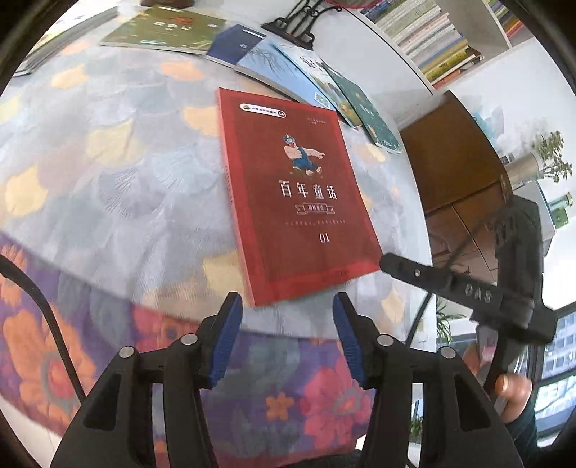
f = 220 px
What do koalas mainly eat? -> Koalas mainly eat eucalyptus leaves.
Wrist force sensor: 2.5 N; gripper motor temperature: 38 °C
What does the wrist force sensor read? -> The wrist force sensor reads 2.5 N.
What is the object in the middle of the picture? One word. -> Book
Which object, the teal book near (367,111) or pixel (298,372), has more distance to the camera? -> the teal book near (367,111)
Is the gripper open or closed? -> The gripper is open.
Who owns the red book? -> I can't tell from the photo who owns it.
Which lies at the greater depth: pixel (143,185) or pixel (296,168)? -> pixel (296,168)
